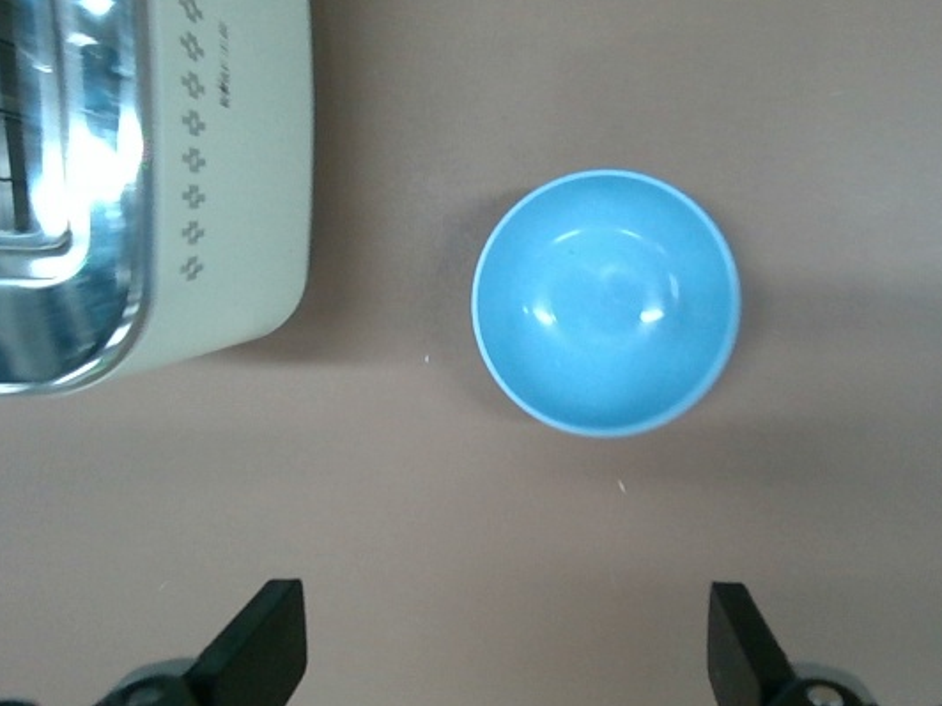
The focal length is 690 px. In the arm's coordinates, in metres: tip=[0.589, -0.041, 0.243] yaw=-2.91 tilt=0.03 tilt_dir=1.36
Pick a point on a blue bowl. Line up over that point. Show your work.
Blue bowl: at (604, 283)
Spot straight below the gripper: (538, 416)
Gap right in the picture ≈ 0.040 m
Gap up in the picture ≈ 0.079 m
Picture right, in the arm's axes = (cos(yaw), sin(yaw)) = (cos(-2.91), sin(-2.91)) = (-0.973, -0.230)
Picture up, in the arm's axes = (-sin(yaw), cos(yaw)) = (0.230, -0.973)
Move = gap right × picture right + gap up × picture up = 0.040 × (-0.973, -0.230) + 0.079 × (0.230, -0.973) = (-0.021, -0.086) m
Target = tip + move = (0.589, -0.041) + (-0.021, -0.086) = (0.568, -0.127) m
Length of the move = √((-0.021)² + (-0.086)²) = 0.089 m
Lined up before moving (within 0.02 m)? 0.089 ≥ 0.02, so no
